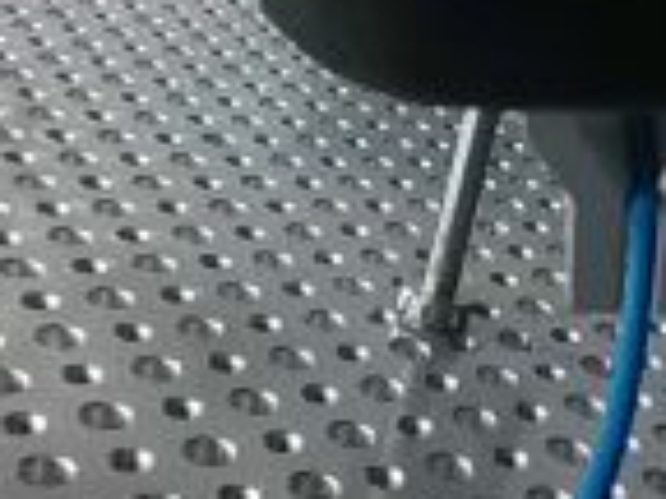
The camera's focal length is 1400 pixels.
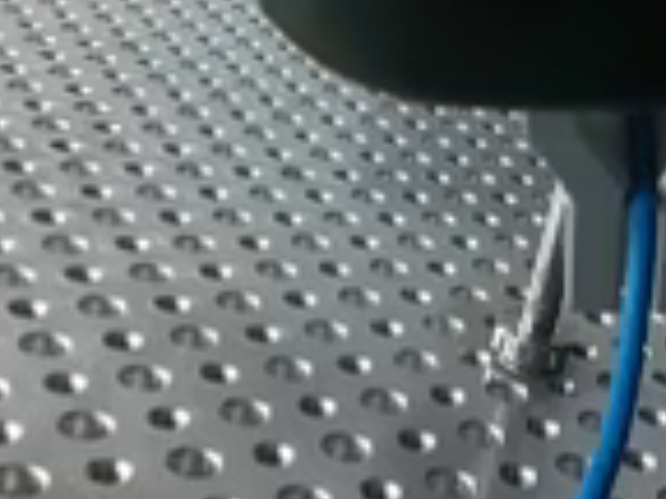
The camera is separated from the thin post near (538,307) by 296 mm.
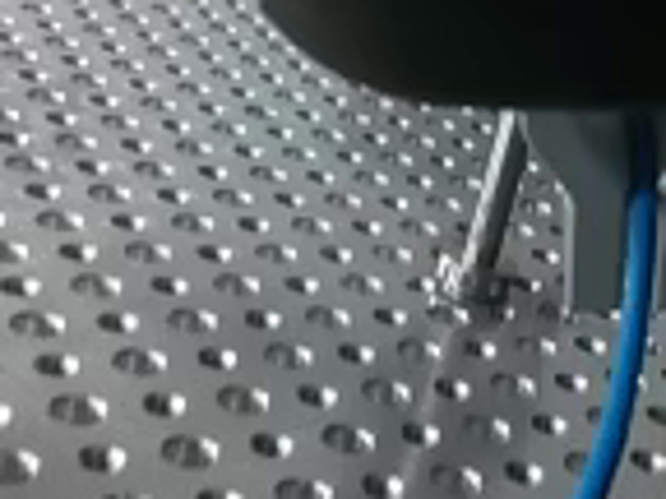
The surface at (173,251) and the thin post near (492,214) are 69 mm apart.
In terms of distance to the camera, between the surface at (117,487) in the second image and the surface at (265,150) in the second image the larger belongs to the surface at (265,150) in the second image.
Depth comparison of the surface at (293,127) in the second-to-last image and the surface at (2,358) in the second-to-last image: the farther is the surface at (293,127) in the second-to-last image.
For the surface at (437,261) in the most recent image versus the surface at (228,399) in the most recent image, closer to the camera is the surface at (228,399) in the most recent image.
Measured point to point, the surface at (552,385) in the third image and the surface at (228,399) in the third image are 68 mm apart.
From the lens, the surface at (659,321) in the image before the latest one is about 335 mm away.
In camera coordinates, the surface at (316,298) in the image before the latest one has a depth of 312 mm.
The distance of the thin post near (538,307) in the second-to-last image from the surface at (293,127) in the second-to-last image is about 140 mm.
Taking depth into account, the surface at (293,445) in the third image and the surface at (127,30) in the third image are 223 mm apart.
